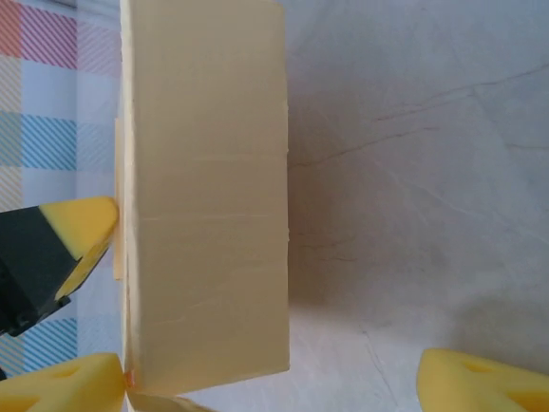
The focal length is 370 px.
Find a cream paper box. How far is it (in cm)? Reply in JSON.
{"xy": [201, 189], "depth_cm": 8.5}
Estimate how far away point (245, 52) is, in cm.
8.8
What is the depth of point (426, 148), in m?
0.102
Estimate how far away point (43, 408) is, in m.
0.065
